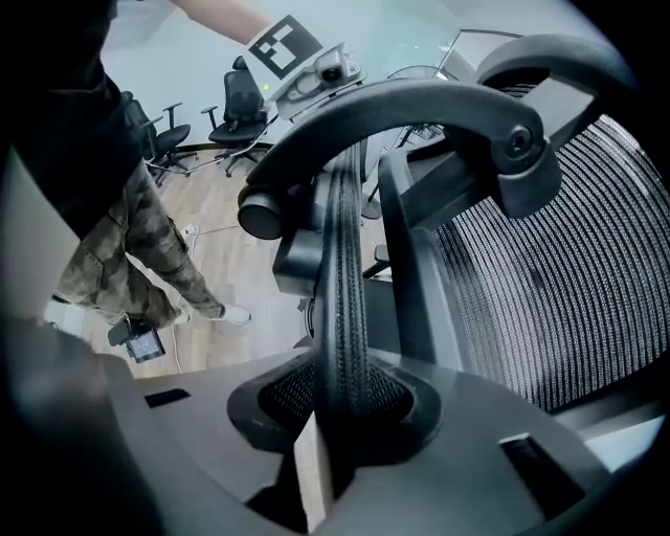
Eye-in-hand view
depth at the spot at (365,243) = 57 inches
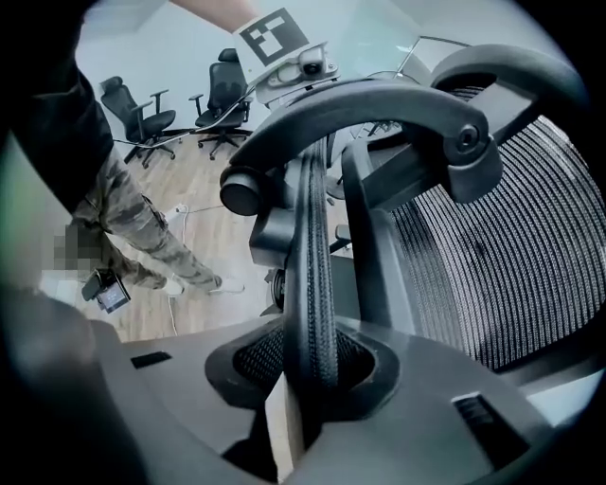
depth at the spot at (242,248) = 42 inches
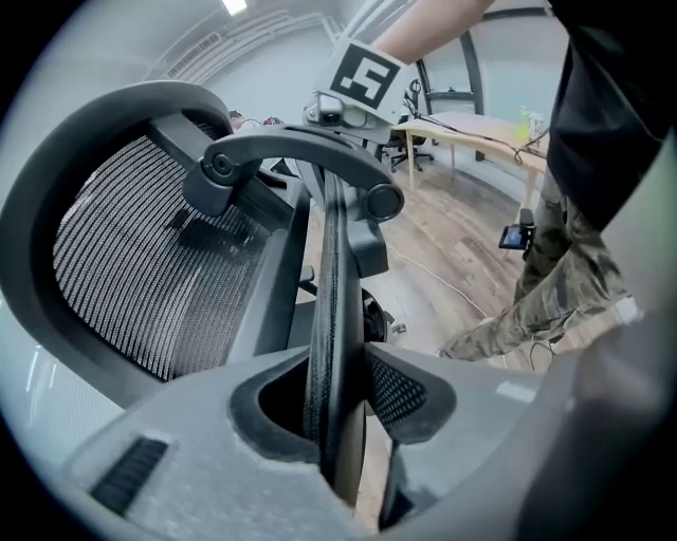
depth at the spot at (453,226) = 46 inches
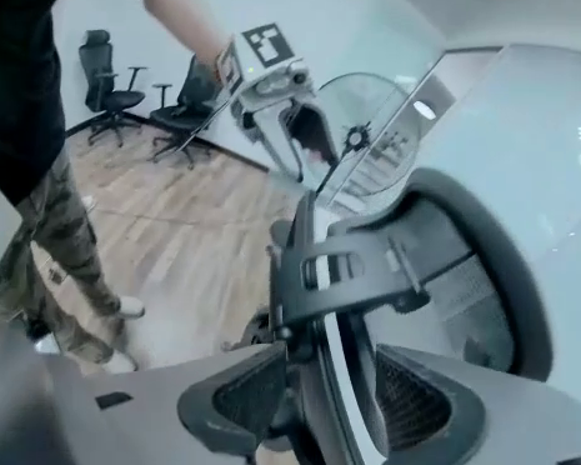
depth at the spot at (210,301) = 43 inches
